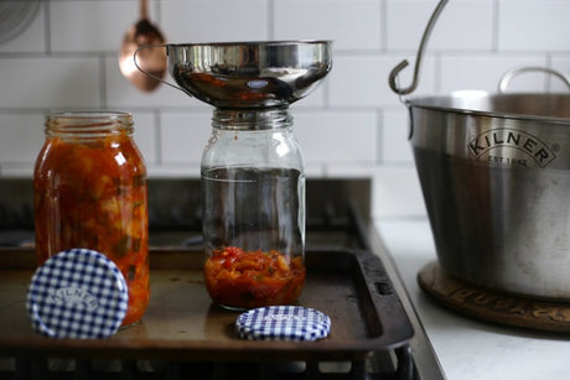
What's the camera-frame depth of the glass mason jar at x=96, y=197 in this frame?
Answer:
about 94.7 cm
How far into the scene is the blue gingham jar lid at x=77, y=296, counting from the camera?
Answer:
about 91.3 cm
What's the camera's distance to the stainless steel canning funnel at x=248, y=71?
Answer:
about 96.1 cm
